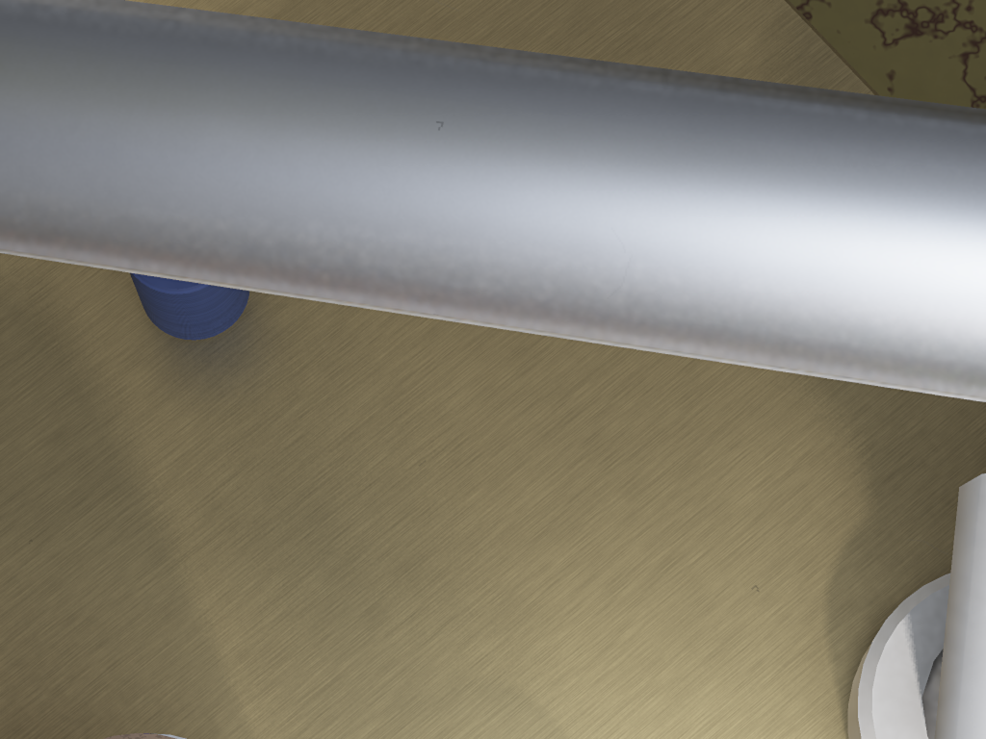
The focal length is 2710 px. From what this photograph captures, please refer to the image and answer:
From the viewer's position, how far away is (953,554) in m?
0.761

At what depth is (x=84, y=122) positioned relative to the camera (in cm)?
53.7

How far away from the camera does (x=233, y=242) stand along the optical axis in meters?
0.537

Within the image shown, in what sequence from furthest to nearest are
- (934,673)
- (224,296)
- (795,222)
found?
(224,296), (934,673), (795,222)

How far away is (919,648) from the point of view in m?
0.859

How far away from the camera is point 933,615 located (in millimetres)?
862

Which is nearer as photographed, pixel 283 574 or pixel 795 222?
pixel 795 222

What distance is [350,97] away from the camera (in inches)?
20.76

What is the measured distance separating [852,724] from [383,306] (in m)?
0.377

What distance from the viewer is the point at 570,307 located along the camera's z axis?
52.4 cm

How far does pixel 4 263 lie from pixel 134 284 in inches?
2.32

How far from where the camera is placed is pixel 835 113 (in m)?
0.514

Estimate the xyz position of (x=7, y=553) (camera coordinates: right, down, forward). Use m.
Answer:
(-0.163, 0.062, 0.906)

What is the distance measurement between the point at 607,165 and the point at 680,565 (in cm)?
40.6

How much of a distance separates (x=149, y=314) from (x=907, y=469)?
262mm

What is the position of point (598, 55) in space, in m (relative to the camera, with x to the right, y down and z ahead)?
(0.037, -0.112, 0.960)

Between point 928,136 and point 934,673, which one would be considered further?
point 934,673

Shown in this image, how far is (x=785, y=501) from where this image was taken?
910mm

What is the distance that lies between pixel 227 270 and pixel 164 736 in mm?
235

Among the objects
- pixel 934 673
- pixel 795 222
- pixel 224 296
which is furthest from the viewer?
pixel 224 296

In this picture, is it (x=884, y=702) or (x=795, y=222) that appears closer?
(x=795, y=222)

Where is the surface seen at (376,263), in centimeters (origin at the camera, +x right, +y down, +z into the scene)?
(-2.3, -2.1, 53.0)

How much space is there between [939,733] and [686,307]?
0.268 m
